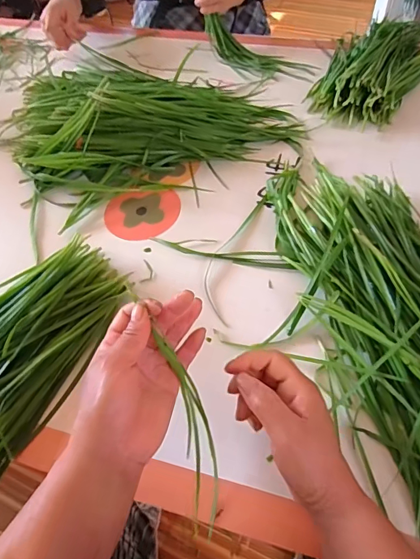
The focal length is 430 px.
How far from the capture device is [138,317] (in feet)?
1.043

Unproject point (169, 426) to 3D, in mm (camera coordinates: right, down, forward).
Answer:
(-31, 112, 329)

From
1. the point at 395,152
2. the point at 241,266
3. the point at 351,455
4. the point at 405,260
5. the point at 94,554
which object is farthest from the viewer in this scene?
the point at 395,152

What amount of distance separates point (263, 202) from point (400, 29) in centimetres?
44.0

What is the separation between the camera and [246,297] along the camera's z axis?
0.458 meters

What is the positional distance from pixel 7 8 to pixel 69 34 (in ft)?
6.998

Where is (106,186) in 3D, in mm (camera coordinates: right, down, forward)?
(-134, -121, 550)

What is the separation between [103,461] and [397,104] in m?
0.603

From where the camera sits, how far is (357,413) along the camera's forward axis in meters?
0.378

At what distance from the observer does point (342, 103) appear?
0.600m

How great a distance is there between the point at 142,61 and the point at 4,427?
63.1 centimetres

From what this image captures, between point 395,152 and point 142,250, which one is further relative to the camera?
point 395,152

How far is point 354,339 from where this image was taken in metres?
0.413

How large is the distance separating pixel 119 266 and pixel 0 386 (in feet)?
0.556

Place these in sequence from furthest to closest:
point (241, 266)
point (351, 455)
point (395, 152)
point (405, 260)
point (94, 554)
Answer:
point (395, 152), point (241, 266), point (405, 260), point (351, 455), point (94, 554)

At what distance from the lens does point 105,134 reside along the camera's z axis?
0.548 metres

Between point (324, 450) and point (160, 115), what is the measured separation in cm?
44.9

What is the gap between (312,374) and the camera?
400 mm

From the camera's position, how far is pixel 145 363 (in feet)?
1.108

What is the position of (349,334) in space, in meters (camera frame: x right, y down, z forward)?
(0.135, 0.053, 0.416)

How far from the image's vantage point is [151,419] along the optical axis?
306mm

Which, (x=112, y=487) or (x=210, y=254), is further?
(x=210, y=254)

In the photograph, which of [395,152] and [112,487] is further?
[395,152]
